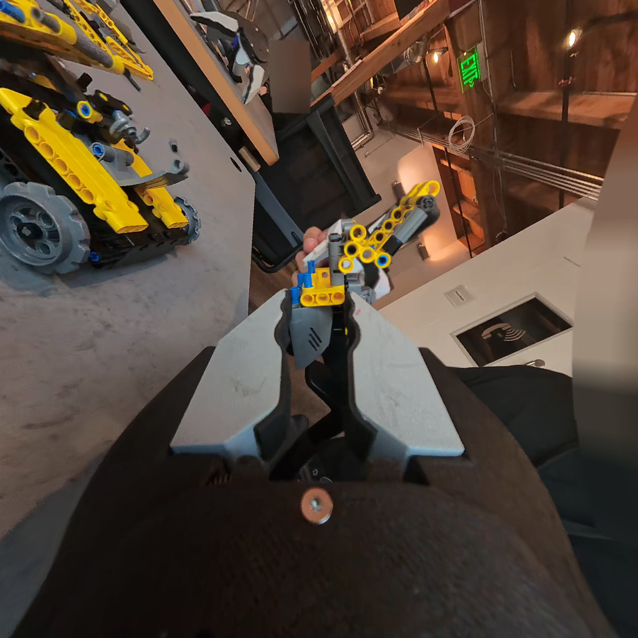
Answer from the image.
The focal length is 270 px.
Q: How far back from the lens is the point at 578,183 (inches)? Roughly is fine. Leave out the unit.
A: 100
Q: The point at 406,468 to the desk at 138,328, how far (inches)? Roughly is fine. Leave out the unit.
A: 7
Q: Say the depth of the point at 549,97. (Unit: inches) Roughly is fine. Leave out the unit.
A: 117
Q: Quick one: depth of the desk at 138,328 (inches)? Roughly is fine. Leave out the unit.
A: 7
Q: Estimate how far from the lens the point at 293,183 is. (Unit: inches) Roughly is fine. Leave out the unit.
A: 46
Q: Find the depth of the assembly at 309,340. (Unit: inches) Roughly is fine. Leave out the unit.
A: 6
